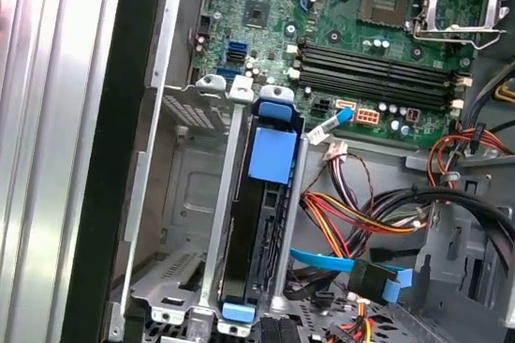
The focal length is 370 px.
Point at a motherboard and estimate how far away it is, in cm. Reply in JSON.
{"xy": [318, 28], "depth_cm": 33.3}
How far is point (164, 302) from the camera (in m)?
0.211
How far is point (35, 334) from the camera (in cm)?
36.0
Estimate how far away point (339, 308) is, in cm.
31.3
